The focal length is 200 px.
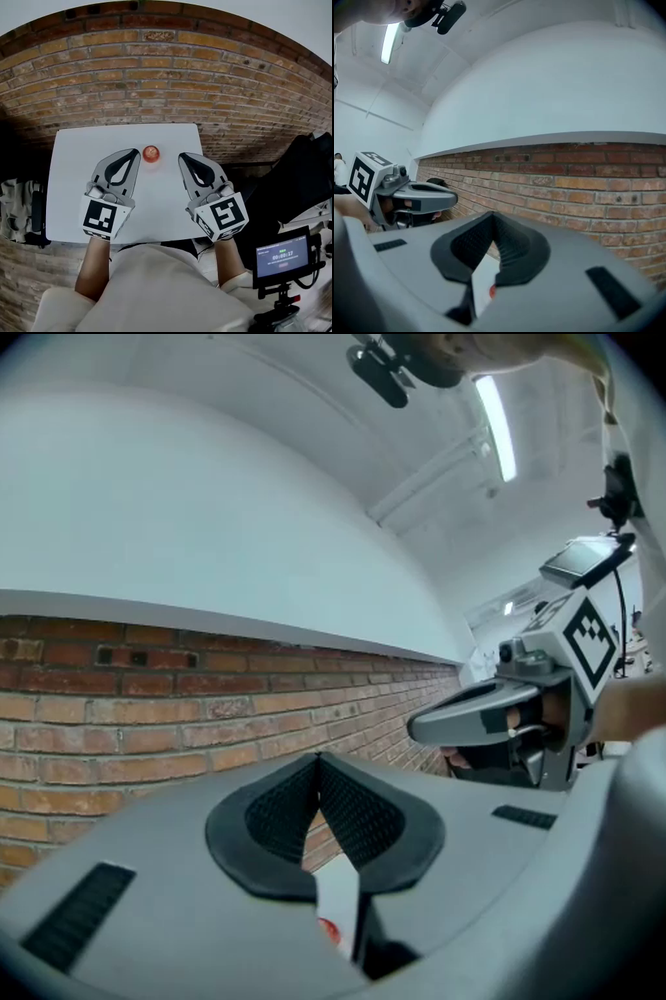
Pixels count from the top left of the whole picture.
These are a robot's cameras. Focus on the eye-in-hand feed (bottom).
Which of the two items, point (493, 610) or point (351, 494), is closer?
point (351, 494)

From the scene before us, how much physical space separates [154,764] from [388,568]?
1.510m

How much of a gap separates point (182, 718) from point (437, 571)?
3807 millimetres

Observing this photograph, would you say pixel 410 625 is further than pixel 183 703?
Yes

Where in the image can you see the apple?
(331, 930)

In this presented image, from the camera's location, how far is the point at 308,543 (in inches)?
24.78

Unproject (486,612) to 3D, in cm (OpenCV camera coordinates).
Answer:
(320.7, -110.7, 349.4)

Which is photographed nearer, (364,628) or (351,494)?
(364,628)

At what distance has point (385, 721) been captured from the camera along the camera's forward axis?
2.882ft

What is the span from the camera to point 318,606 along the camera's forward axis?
550 millimetres

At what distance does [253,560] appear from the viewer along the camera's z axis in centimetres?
42.2

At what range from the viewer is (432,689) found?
1547 millimetres

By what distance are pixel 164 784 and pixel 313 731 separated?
40.3 centimetres

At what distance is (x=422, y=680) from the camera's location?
1.419 m

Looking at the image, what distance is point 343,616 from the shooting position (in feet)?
2.077

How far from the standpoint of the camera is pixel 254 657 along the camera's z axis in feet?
1.667

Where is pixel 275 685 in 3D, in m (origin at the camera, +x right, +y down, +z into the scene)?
(-0.162, 0.053, 0.532)

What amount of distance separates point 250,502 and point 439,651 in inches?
63.53
